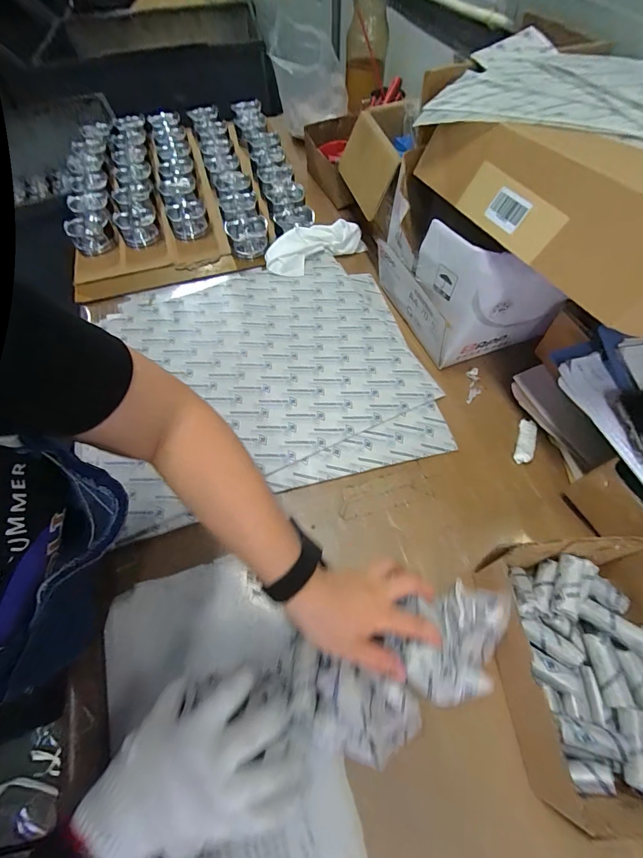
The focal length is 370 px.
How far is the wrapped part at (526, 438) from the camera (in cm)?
52.1
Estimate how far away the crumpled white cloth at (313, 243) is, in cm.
73.3
